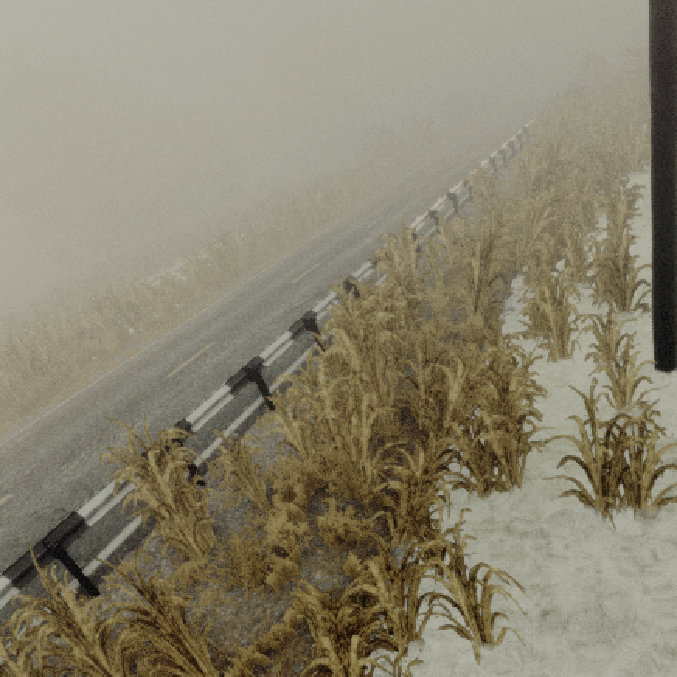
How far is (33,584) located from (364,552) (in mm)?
4454

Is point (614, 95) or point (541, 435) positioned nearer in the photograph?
point (541, 435)

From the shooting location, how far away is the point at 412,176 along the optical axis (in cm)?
3232

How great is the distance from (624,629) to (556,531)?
1.26 m

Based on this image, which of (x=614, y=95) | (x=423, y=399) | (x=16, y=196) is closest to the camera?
(x=423, y=399)

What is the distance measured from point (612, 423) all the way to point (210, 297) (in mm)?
17642

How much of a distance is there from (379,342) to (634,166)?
1445 cm

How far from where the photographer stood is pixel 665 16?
5185 mm

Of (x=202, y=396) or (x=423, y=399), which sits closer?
(x=423, y=399)

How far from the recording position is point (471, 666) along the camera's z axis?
161 inches

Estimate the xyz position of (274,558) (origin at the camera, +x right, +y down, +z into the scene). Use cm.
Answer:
(-67, 231, 497)

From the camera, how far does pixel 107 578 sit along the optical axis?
593 centimetres

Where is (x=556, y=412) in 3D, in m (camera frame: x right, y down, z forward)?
(3.24, 1.11, 7.17)

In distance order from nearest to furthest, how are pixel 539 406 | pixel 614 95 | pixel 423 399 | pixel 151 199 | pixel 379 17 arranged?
pixel 423 399, pixel 539 406, pixel 614 95, pixel 151 199, pixel 379 17

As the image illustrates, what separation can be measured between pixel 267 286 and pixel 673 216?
1313cm

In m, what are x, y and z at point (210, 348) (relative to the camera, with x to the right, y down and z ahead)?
(-3.27, 0.33, 12.94)

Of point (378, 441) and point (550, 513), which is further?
point (378, 441)

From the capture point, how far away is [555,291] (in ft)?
24.4
